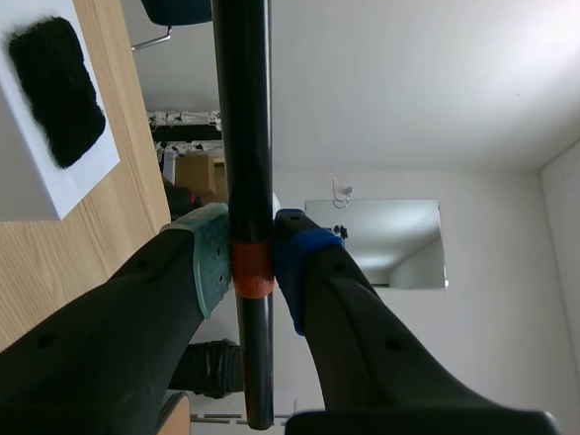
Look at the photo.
The camera's distance to the spot at (565,282) is greater than its distance to the spot at (564,35) by 1.09 metres.
Seen from the camera, the spot at (407,252) lies at a depth of 2.77 metres.
From the spot at (203,366) to the spot at (568,260) it is 2.42 metres.
The straight-line distance between the spot at (564,35) and the spot at (363,145) is 1.19 metres.
The depth of the spot at (568,260) is 2.51 metres.
The spot at (203,366) appears at a camera distance of 2.25 metres.
